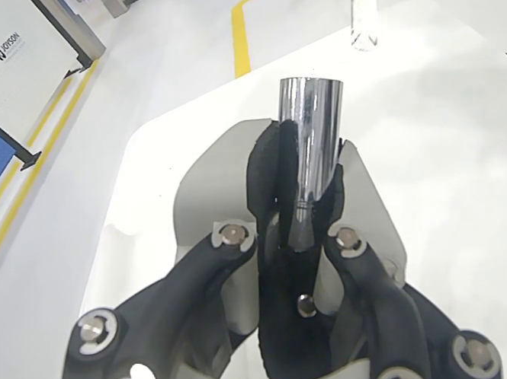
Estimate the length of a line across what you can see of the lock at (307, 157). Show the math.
Real size ≈ 5.2 cm
Opposite edges: (303, 250), (311, 76)
Size in the image = √((311 − 303)² + (250 − 76)²) = 174 px
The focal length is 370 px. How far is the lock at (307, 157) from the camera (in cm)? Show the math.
Distance = focal length × real size ÷ size in the image = 370 × 5.2 ÷ 174 = 11.1 cm
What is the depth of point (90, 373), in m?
0.065
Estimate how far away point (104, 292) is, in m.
0.397
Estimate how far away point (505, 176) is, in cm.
32.9
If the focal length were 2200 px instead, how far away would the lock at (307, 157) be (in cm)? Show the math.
Distance = focal length × real size ÷ size in the image = 2200 × 5.2 ÷ 174 = 65.7 cm
